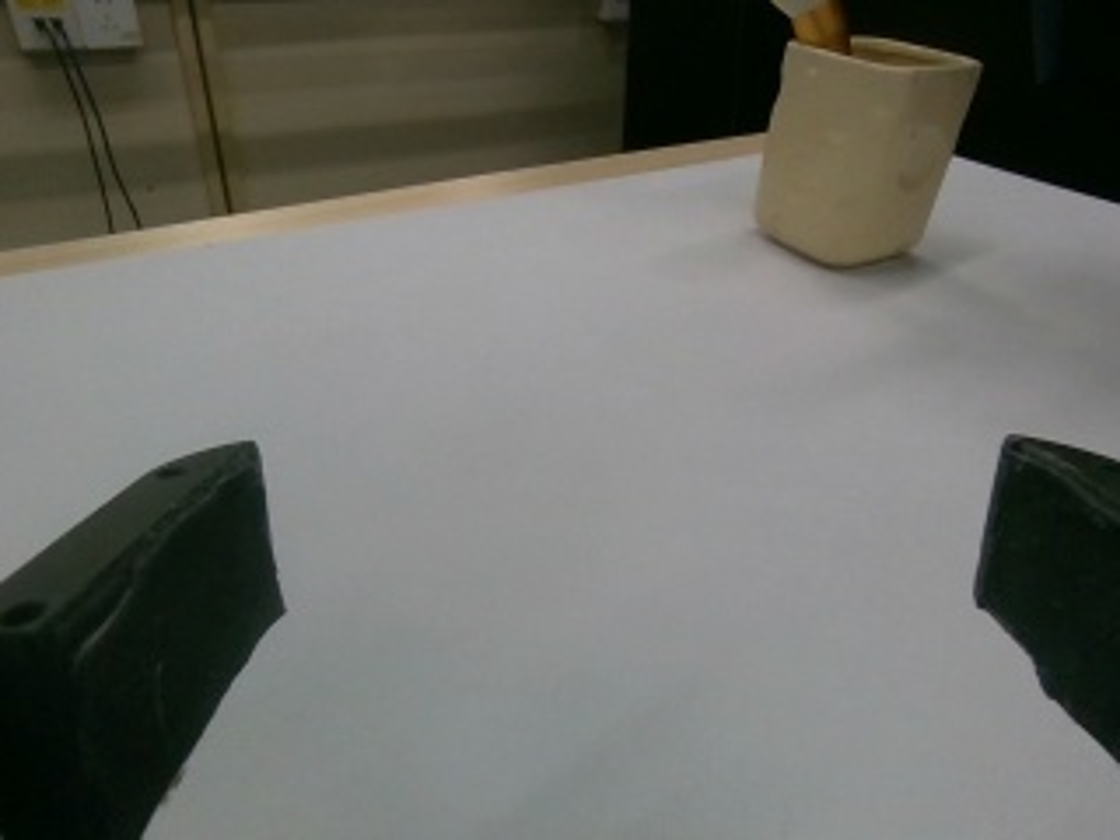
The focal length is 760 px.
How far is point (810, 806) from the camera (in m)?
0.173
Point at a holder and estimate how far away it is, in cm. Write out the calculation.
Location: (862, 148)
Endpoints: (770, 130), (943, 173)
Size in pixels = √((943 - 770)² + (173 - 130)²) = 178 px
True size ≈ 9.6 cm
Depth = focal length × true size / size in pixels = 760 × 9.6 / 178 = 41.0 cm
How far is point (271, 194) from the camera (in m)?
1.491
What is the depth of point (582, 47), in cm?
172.1
